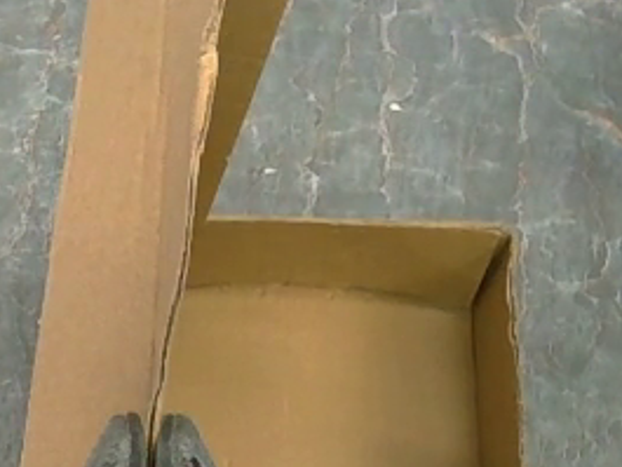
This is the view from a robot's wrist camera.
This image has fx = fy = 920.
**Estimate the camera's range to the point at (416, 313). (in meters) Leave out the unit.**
0.443

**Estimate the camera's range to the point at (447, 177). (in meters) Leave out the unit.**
0.497

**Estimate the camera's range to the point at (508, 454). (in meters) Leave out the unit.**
0.393

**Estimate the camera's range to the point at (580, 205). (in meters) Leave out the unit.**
0.495

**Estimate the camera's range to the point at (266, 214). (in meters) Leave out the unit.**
0.477

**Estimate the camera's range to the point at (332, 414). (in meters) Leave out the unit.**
0.415

